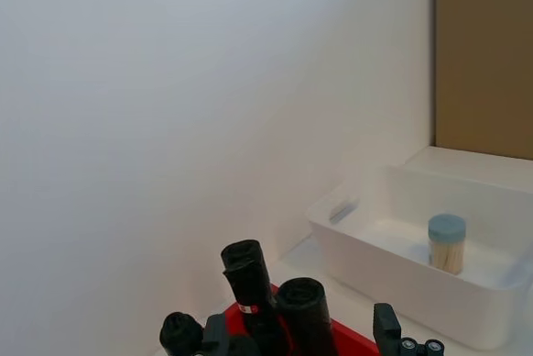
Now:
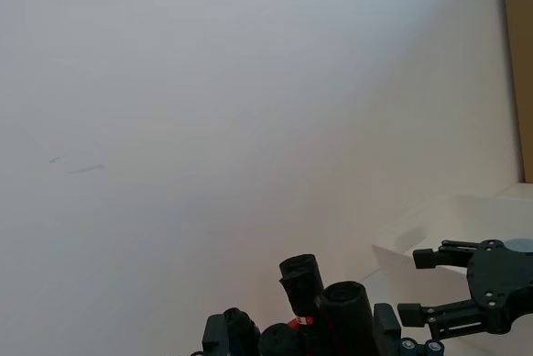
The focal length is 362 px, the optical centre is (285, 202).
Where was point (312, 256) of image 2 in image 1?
[256, 242]
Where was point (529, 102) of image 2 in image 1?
[446, 70]
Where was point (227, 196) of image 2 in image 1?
[151, 172]
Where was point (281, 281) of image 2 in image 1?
[225, 273]
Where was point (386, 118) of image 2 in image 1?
[321, 82]
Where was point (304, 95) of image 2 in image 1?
[238, 53]
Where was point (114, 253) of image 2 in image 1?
[8, 251]
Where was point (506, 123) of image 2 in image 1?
[424, 89]
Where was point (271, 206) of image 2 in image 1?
[201, 181]
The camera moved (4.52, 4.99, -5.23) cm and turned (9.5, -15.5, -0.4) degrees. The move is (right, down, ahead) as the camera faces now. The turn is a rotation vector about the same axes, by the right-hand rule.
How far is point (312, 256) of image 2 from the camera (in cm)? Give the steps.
Same point in image 1: (256, 242)
Lens distortion: small
Corrected for the turn = (256, 242) rotated by (-9.5, 15.5, 0.4) degrees = (355, 306)
Shift in y = 306 - 256 = 50 px
Pixels from centre = 306 - 202 = 104 px
Depth = (focal length * move down - pixels from centre * move ahead) / shift = (362 * 4.99 - 104 * (-5.23)) / 50 = (1806.38 - (-543.92)) / 50 = 2350.3 / 50 = 47.0 cm
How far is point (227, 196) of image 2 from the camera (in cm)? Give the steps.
Same point in image 1: (151, 172)
Lens distortion: small
Corrected for the turn = (151, 172) rotated by (-9.5, 15.5, 0.4) degrees = (255, 232)
Shift in y = 232 - 196 = 36 px
Pixels from centre = 232 - 202 = 30 px
Depth = (focal length * move down - pixels from centre * move ahead) / shift = (362 * 4.99 - 30 * (-5.23)) / 36 = (1806.38 - (-156.9)) / 36 = 1963.28 / 36 = 54.5 cm
